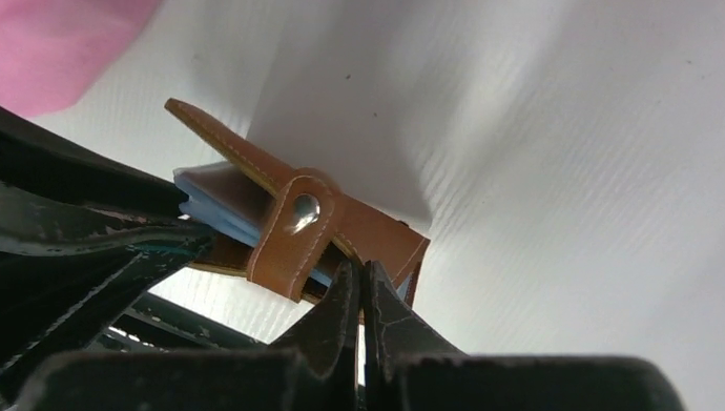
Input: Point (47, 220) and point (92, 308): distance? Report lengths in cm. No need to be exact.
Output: About 4 centimeters.
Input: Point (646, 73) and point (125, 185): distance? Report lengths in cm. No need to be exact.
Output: About 20 centimeters.
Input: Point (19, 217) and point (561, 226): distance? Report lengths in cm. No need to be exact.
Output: About 21 centimeters.
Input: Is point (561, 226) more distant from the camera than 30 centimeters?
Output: No.
